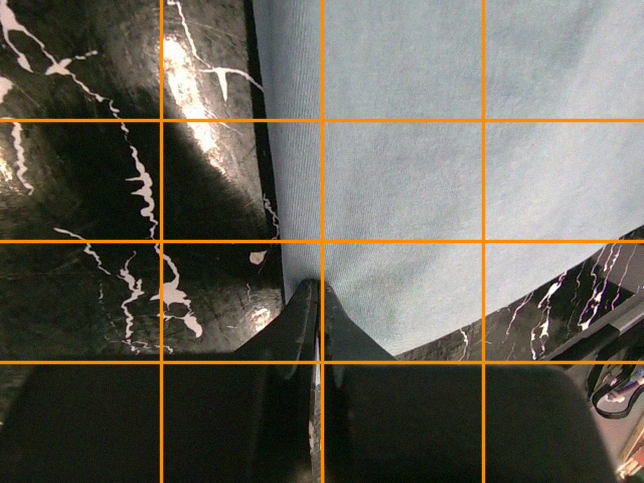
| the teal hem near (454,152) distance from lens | 14 cm |
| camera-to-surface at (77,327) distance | 12 cm |
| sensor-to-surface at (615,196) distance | 20 cm |
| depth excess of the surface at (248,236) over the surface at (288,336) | 4 cm |
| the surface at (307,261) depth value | 13 cm |
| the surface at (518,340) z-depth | 27 cm |
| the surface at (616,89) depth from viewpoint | 17 cm |
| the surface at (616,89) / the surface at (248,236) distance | 17 cm |
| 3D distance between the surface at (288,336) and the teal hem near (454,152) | 9 cm |
